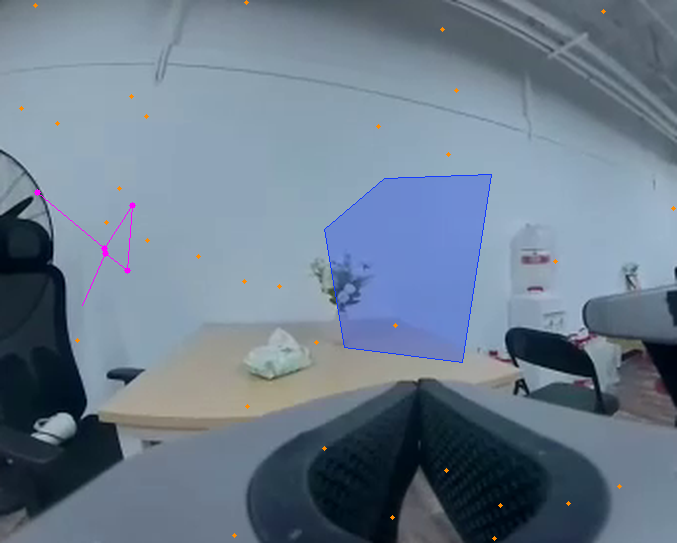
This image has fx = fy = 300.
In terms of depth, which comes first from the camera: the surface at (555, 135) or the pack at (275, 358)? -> The pack at (275, 358) is closer to the camera.
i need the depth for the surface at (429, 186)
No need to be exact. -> Depth: 6 ft.
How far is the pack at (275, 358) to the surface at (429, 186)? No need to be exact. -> It comes to 5 ft.
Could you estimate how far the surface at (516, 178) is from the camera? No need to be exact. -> 6 ft or so.
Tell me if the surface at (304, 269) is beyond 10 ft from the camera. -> no
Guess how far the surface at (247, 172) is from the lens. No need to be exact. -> About 5 ft from the camera.
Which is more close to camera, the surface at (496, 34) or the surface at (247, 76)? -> The surface at (247, 76).
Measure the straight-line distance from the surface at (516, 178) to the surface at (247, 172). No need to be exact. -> It's about 6 ft.
